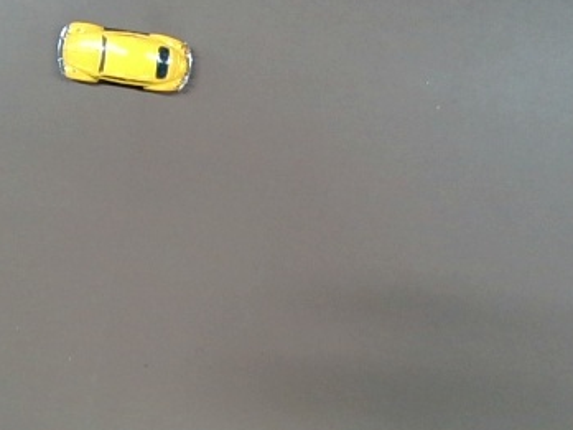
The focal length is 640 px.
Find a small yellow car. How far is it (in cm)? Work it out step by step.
Pixel: (150, 61)
Opposite edges: (58, 48), (192, 67)
Size in pixels = sqrt((192 - 58)^2 + (67 - 48)^2) = 135 px
Actual size: about 11.3 cm
Depth = focal length * actual size / size in pixels = 640 * 11.3 / 135 = 53.6 cm
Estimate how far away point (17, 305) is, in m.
0.607
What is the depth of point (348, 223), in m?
0.585
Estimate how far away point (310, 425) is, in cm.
63.3
